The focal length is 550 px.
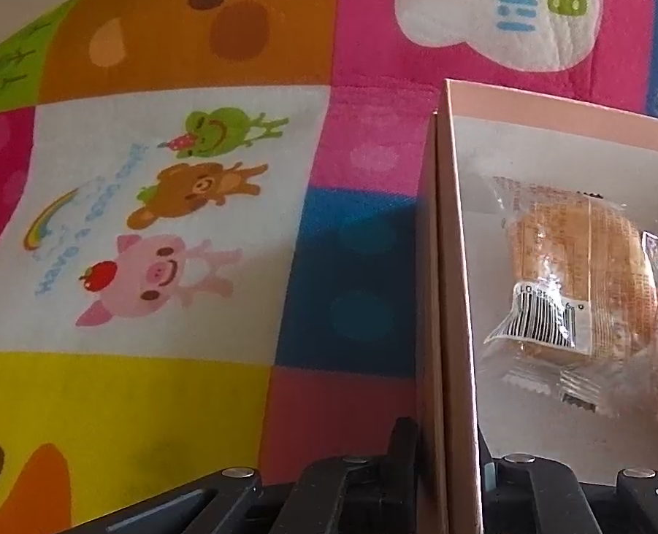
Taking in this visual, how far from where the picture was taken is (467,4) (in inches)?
11.53

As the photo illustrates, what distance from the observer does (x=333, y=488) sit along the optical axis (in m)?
0.085

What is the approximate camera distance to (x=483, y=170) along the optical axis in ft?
0.680

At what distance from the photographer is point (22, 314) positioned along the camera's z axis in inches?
8.69

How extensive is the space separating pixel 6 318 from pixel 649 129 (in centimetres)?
29.1

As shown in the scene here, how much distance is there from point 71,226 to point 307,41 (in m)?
0.168

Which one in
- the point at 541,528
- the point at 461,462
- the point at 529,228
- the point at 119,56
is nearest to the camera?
the point at 541,528

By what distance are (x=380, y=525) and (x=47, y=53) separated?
1.198 ft

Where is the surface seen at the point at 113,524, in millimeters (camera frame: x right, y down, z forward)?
(-35, 39, 74)

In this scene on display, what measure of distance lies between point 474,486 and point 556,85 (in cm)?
28.4

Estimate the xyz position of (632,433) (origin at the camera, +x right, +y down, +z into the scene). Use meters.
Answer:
(0.096, 0.053, 0.149)

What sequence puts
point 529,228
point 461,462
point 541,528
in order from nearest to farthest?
point 541,528, point 461,462, point 529,228

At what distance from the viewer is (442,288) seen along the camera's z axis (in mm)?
131

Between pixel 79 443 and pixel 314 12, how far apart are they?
259 mm

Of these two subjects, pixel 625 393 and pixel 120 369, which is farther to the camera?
pixel 120 369

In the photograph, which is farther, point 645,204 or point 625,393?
point 645,204

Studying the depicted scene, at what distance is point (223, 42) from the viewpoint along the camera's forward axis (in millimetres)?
307

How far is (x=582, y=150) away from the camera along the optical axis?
19.8cm

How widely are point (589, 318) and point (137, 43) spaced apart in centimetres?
30.1

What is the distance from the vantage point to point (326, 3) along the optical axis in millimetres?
300

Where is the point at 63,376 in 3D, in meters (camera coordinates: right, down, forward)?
(-0.105, 0.039, 0.192)

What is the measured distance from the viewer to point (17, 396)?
186 millimetres
